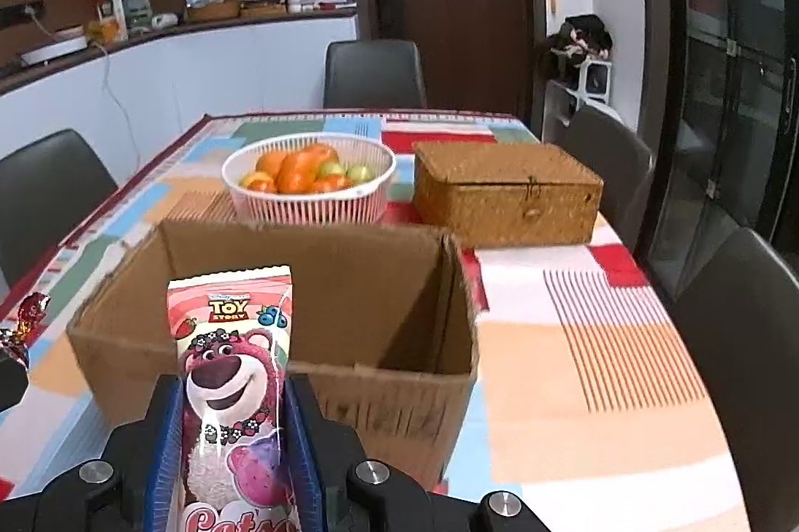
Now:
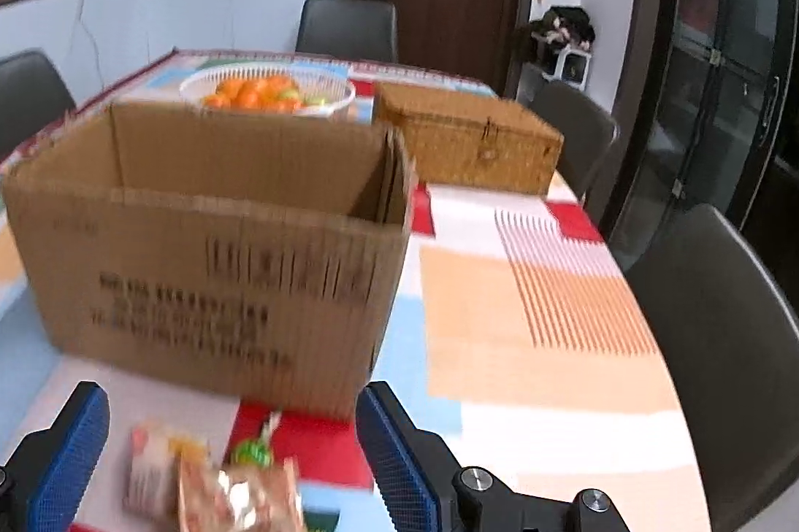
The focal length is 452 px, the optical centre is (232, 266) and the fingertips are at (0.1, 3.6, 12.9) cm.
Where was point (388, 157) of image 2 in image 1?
[446, 264]
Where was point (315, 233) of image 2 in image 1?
[389, 387]
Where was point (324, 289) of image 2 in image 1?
[397, 429]
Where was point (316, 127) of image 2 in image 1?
[371, 237]
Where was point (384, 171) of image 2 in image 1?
[441, 277]
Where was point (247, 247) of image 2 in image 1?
[325, 400]
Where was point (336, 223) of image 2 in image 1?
[409, 377]
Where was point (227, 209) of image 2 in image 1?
[304, 368]
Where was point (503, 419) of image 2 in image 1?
[561, 494]
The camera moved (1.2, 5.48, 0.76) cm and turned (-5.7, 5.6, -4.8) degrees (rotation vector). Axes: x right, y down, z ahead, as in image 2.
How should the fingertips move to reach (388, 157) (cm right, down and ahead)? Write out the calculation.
Same point in image 1: (446, 264)
Lens distortion: too large to triangulate
Depth ≈ 29.2 cm
Right of the camera ≈ 10.8 cm
Down from the camera ≈ -7.5 cm
From the fingertips = (right, down, depth) - fingertips = (10.8, -7.5, 29.2) - (0.1, 3.6, 12.9) = (10.7, -11.1, 16.3) cm
Would the fingertips close on that exact spot? no
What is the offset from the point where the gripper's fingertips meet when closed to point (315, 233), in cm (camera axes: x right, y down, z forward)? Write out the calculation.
Same point in image 1: (389, 387)
Lens distortion: too large to triangulate
Depth ≈ 19.3 cm
Right of the camera = (x - centre x) * depth / focal length = (315 - 232) * 19.3 / 452 = 3.5 cm
Down from the camera = (y - centre y) * depth / focal length = (233 - 266) * 19.3 / 452 = -1.4 cm
From the fingertips = (right, down, depth) - fingertips = (3.5, -1.4, 19.3) - (0.1, 3.6, 12.9) = (3.4, -5.0, 6.4) cm
Would the fingertips close on that exact spot? no
